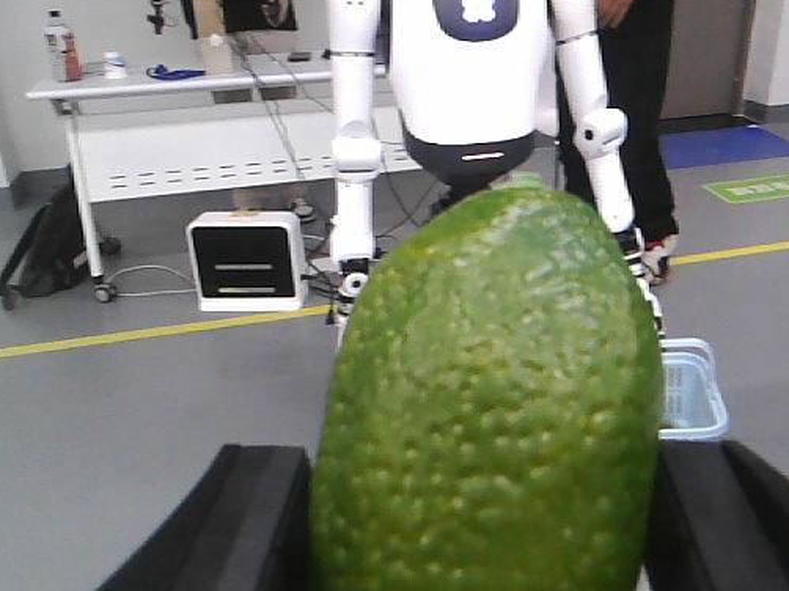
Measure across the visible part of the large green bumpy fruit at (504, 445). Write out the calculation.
Actual size ≈ 4.7 cm
Opposite edges: (325, 428), (655, 461)
Size in pixels = √((655 - 325)² + (461 - 428)²) = 332 px
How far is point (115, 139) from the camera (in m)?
2.857
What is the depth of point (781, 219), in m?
3.490
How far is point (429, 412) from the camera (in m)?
0.103
